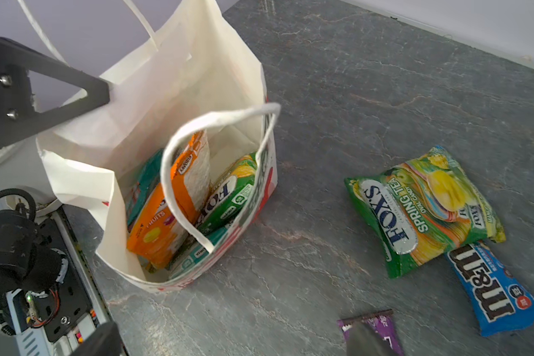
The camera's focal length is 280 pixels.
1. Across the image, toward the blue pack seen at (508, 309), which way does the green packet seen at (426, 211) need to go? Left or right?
Right
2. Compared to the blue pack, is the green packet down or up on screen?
Up
